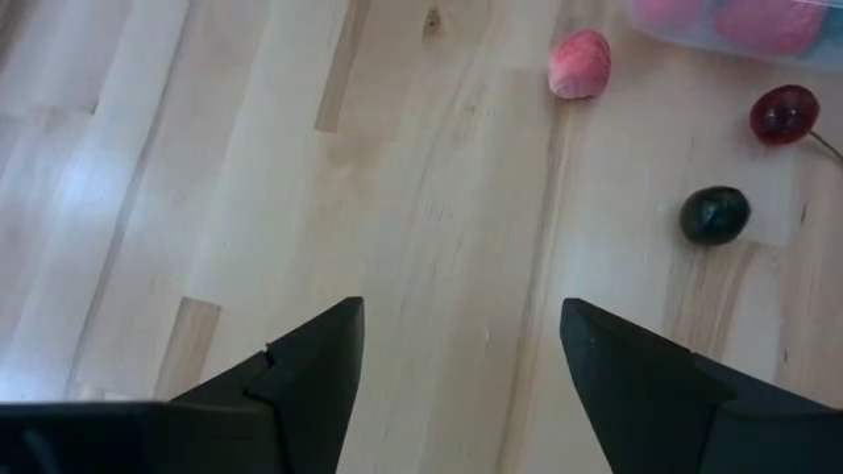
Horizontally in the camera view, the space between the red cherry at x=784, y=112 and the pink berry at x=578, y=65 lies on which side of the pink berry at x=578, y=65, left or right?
Right
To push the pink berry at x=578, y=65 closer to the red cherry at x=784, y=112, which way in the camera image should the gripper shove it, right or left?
Right
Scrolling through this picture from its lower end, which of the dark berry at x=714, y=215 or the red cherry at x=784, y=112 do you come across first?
The dark berry
